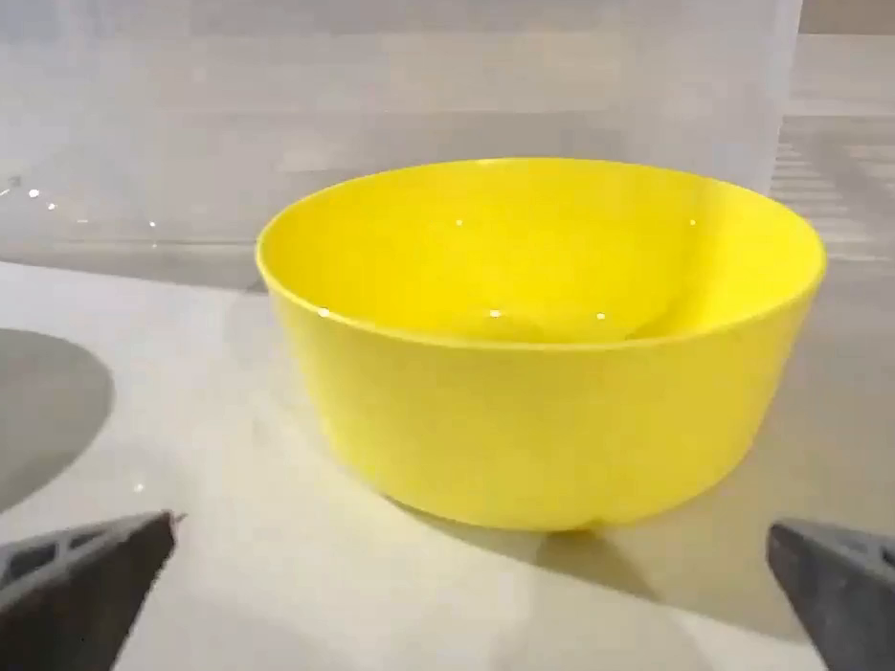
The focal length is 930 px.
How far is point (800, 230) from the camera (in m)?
0.20
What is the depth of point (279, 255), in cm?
20.3
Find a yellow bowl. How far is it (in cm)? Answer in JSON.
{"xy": [476, 396], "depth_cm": 15.3}
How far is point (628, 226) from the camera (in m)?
0.25
